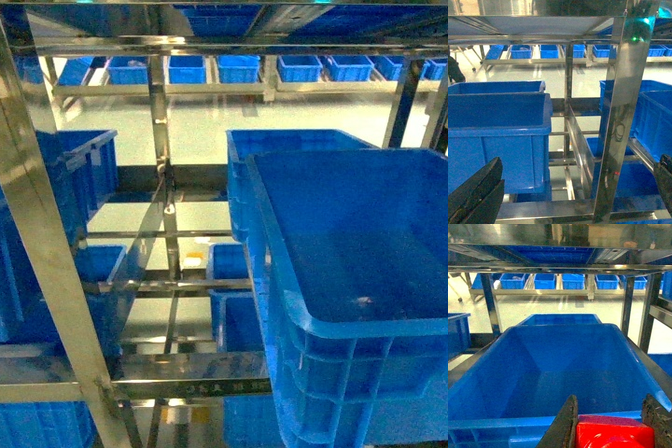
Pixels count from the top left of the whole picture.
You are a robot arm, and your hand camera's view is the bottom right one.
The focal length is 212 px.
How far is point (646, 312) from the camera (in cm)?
103.5
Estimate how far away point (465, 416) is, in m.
0.337
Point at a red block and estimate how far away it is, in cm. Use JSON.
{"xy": [614, 447], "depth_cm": 6.9}
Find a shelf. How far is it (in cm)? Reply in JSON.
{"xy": [652, 312], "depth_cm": 100.7}
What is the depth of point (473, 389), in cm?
37.3
